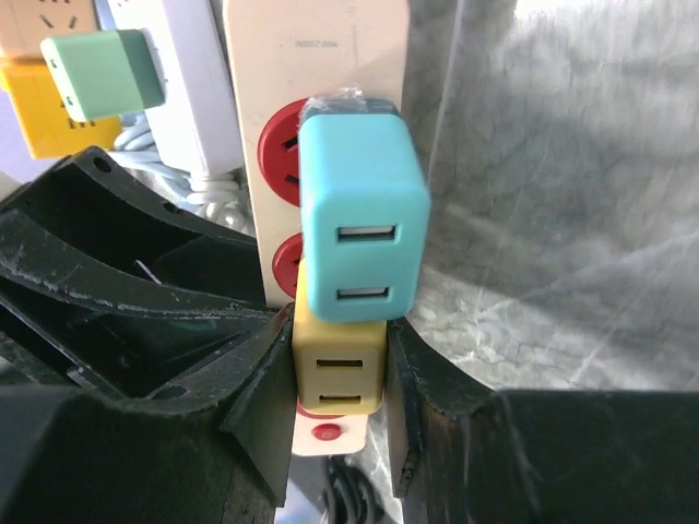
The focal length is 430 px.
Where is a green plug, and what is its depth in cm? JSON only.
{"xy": [104, 71], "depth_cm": 22.2}
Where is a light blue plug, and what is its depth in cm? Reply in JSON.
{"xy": [360, 218], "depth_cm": 8.6}
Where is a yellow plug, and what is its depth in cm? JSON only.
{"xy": [339, 365], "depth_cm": 12.0}
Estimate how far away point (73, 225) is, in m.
0.169
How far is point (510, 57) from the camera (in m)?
0.115
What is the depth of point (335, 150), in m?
0.091
